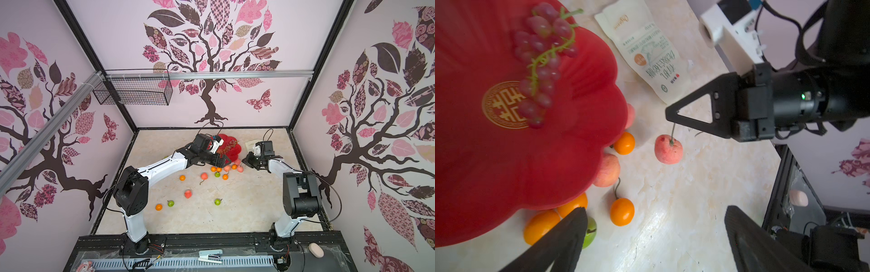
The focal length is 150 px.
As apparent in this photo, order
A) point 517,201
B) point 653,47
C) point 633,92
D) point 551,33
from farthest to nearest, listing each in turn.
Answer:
point 653,47
point 633,92
point 551,33
point 517,201

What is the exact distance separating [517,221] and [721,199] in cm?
34.0

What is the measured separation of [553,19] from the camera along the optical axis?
0.583 ft

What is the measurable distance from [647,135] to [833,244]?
393mm

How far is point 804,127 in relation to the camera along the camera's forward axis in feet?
0.543

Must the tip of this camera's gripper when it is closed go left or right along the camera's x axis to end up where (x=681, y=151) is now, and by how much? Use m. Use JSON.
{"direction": "right", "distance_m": 0.037}

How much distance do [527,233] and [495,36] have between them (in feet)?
0.719

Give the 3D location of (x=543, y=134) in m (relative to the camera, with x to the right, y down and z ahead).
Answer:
(-0.143, 0.006, 0.196)

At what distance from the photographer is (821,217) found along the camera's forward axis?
0.533 metres

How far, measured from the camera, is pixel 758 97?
0.133 m

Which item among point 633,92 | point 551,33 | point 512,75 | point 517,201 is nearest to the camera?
point 517,201

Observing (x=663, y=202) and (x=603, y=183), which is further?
(x=663, y=202)

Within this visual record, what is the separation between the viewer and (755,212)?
0.373m

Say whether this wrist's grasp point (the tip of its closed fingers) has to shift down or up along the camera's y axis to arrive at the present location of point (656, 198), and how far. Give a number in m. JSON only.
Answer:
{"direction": "down", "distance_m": 0.058}

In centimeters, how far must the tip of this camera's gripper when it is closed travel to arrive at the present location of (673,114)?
12.2

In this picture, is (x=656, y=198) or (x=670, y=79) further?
(x=670, y=79)

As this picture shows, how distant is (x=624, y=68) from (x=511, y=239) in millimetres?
268

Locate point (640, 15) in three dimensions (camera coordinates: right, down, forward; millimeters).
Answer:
(-30, -212, 304)

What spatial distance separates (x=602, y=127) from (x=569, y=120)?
52 millimetres

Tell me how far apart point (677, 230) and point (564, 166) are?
20.6 cm

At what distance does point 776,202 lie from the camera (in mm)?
415

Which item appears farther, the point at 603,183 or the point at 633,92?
the point at 633,92

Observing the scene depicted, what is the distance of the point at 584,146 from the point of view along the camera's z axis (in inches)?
7.53

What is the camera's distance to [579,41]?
8.20 inches

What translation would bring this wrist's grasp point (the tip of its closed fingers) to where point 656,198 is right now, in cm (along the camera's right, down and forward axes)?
(0.3, 5.7, 16.1)

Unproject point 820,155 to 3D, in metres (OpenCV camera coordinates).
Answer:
(0.541, 0.081, 0.496)

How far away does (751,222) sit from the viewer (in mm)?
76
